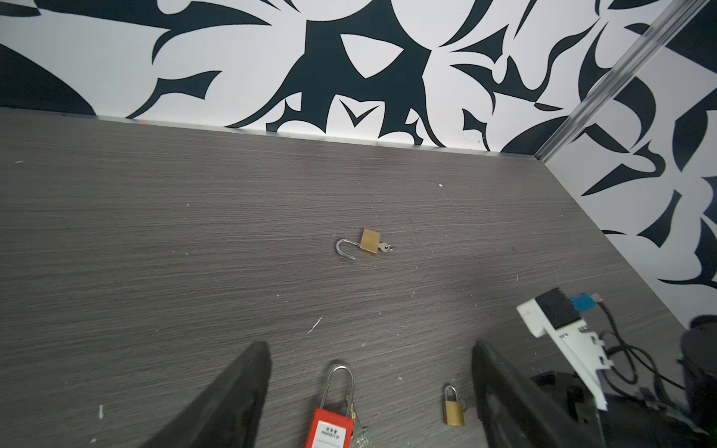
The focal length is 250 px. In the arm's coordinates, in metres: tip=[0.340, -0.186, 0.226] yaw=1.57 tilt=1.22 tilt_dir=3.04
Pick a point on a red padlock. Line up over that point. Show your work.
Red padlock: at (332, 428)
Going straight down, the gripper lands at: (306, 422)
Gap right in the picture: about 0.023 m
Gap up in the picture: about -0.006 m
Picture right, in the arm's axes = (cos(yaw), sin(yaw)) = (cos(1.57), sin(1.57)) = (0.001, 1.000)
Picture up, in the arm's axes = (-sin(yaw), cos(yaw)) = (-1.000, 0.001)
Move = gap right * picture right + gap up * picture up = 0.023 * (0.001, 1.000) + (-0.006) * (-1.000, 0.001) = (0.006, 0.023) m
Goal = tip + move = (0.340, -0.186) + (0.006, 0.023) = (0.346, -0.163) m
Length of the move = sqrt(0.006^2 + 0.023^2) = 0.024 m
Lined up before moving (within 0.02 m)? 0.024 >= 0.02, so no
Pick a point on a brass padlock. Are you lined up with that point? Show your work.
Brass padlock: at (452, 406)
Going straight down, the gripper lands at: (306, 422)
Gap right in the picture: about 0.156 m
Gap up in the picture: about 0.014 m
Picture right, in the arm's axes = (cos(yaw), sin(yaw)) = (cos(1.57), sin(1.57)) = (0.001, 1.000)
Picture up, in the arm's axes = (-sin(yaw), cos(yaw)) = (-1.000, 0.001)
Move = gap right * picture right + gap up * picture up = 0.156 * (0.001, 1.000) + 0.014 * (-1.000, 0.001) = (-0.014, 0.156) m
Goal = tip + move = (0.340, -0.186) + (-0.014, 0.156) = (0.326, -0.030) m
Length of the move = sqrt((-0.014)^2 + 0.156^2) = 0.157 m
Lined up (within 0.02 m)? 0.157 >= 0.02, so no
